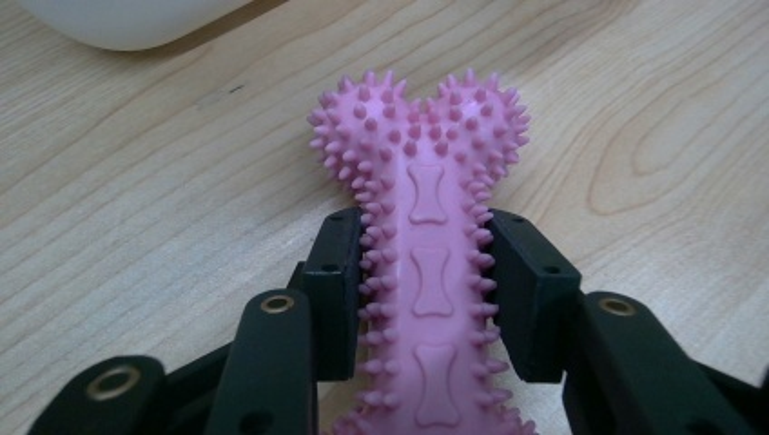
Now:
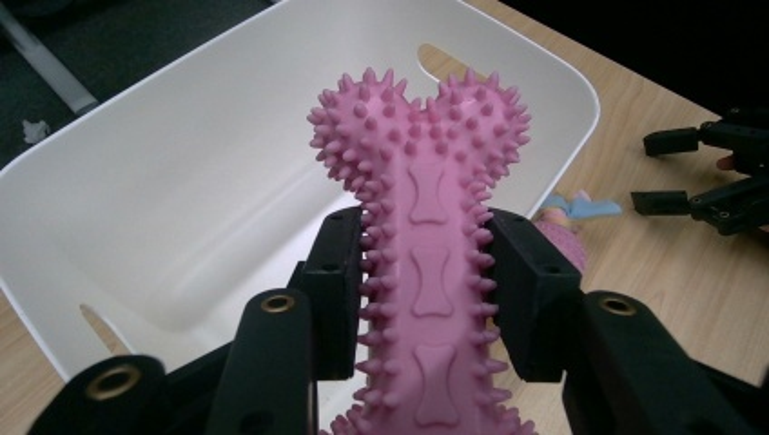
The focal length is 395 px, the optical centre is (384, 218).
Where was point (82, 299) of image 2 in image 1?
out of view
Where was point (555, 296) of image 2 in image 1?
on the gripper
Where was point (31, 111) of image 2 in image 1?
out of view
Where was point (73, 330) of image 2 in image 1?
out of view
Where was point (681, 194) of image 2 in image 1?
out of view
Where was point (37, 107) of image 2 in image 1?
out of view
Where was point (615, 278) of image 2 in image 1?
out of view
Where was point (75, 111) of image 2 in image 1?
out of view
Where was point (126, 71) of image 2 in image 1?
out of view
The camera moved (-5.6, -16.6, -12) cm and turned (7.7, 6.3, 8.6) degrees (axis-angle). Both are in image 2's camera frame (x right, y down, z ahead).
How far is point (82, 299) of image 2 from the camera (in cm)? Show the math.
In image 1: out of view, so can't triangulate
Estimated depth: about 18.6 cm
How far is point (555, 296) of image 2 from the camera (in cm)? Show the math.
In image 1: it moves with the camera, so can't triangulate
Estimated depth: about 7.2 cm
